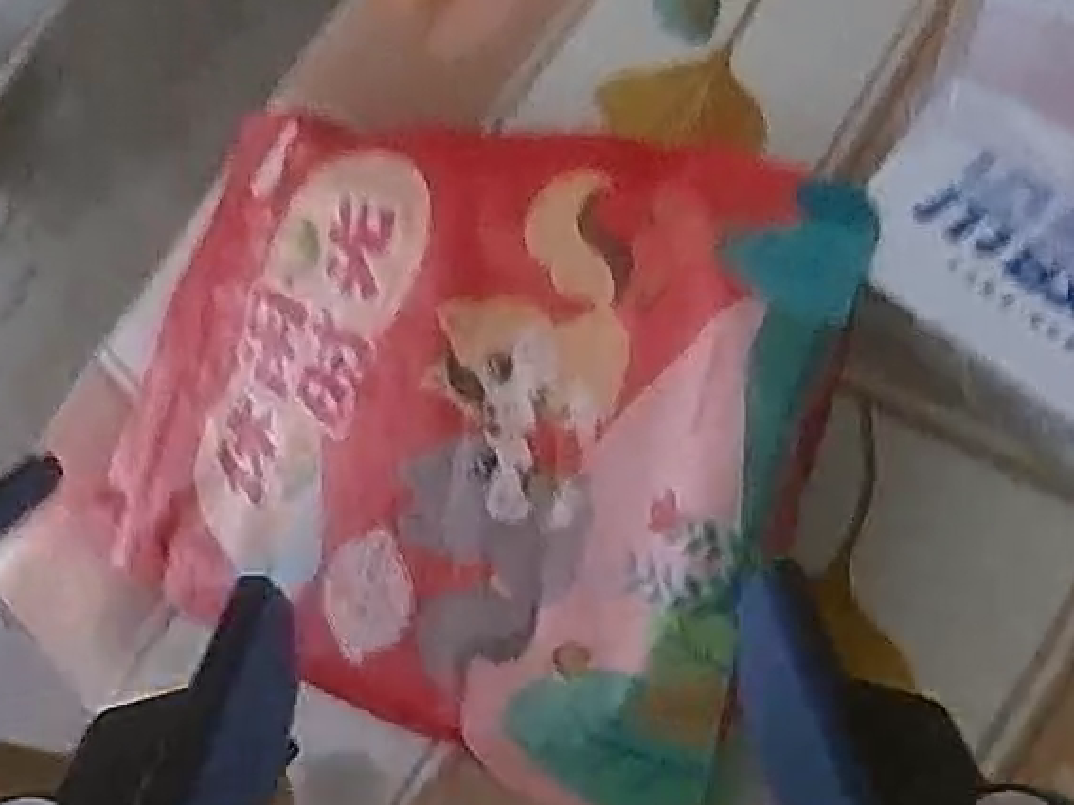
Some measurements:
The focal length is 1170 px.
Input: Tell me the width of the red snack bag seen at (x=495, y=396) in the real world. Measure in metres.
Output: 0.130 m.
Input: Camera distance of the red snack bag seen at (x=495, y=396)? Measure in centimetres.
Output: 23.8 cm.
